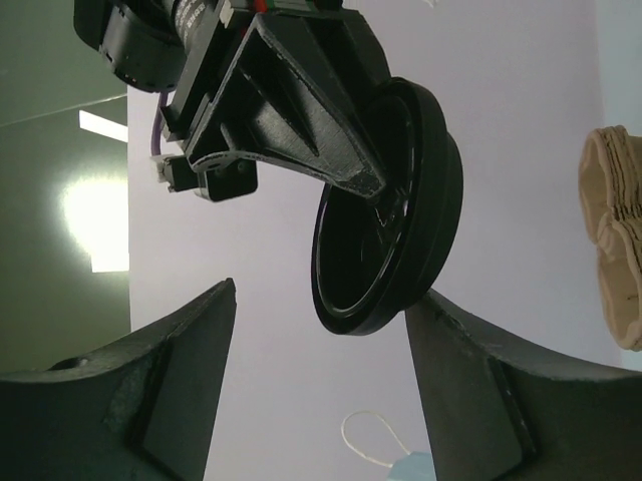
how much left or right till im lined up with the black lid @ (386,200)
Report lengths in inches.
1 inch to the right, roughly.
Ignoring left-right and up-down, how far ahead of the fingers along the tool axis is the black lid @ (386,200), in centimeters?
Something like 2 centimeters.
